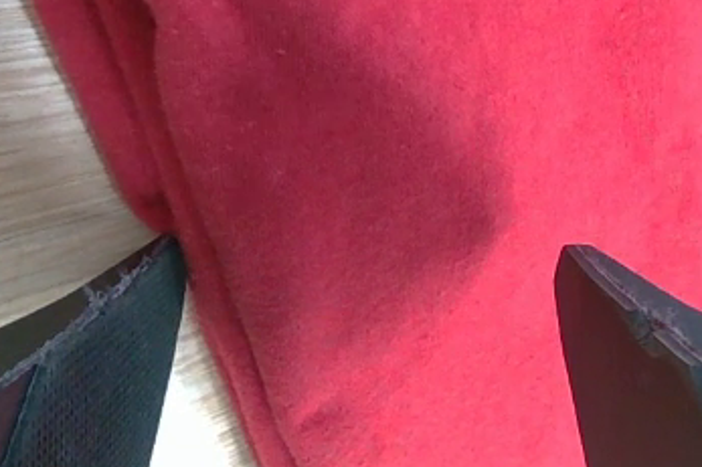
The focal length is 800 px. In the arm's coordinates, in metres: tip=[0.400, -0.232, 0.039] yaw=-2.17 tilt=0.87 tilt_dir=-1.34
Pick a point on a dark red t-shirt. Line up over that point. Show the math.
Dark red t-shirt: pixel (512, 33)
Spot straight below the gripper: (374, 255)
Gap right in the picture ≈ 0.029 m
Gap up in the picture ≈ 0.041 m
Picture right, in the arm's axes = (cos(yaw), sin(yaw)) = (cos(-2.17), sin(-2.17)) = (-0.564, -0.826)
Picture up, in the arm's axes = (-sin(yaw), cos(yaw)) = (0.826, -0.564)
Move = gap right * picture right + gap up * picture up = 0.029 * (-0.564, -0.826) + 0.041 * (0.826, -0.564) = (0.018, -0.047) m
Goal = tip + move = (0.400, -0.232) + (0.018, -0.047) = (0.418, -0.279) m
Length of the move = sqrt(0.018^2 + (-0.047)^2) = 0.050 m
Lined up to begin with (within 0.02 m)? 0.050 >= 0.02, so no
